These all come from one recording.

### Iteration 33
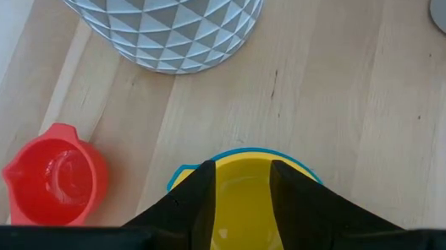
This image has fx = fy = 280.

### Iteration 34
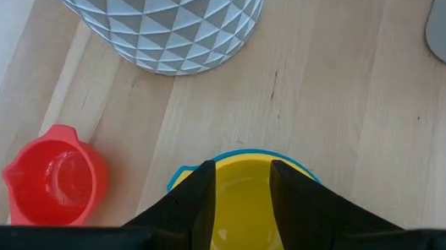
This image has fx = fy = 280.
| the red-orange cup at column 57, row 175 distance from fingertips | 0.15 m. |

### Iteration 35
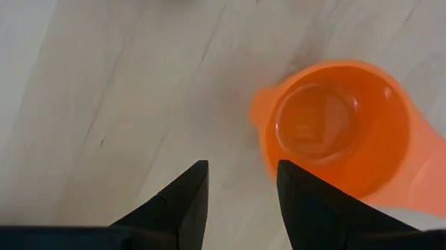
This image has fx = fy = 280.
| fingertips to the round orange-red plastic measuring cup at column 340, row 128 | 0.08 m. |

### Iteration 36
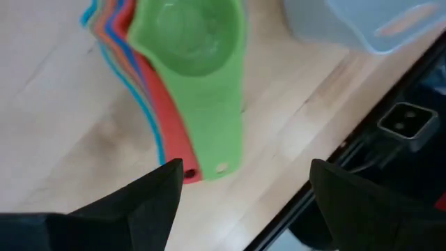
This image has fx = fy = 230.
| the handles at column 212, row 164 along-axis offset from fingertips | 0.04 m. |
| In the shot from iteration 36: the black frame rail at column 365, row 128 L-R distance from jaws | Right by 0.17 m. |
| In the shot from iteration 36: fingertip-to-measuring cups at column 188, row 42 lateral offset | Left by 0.03 m. |
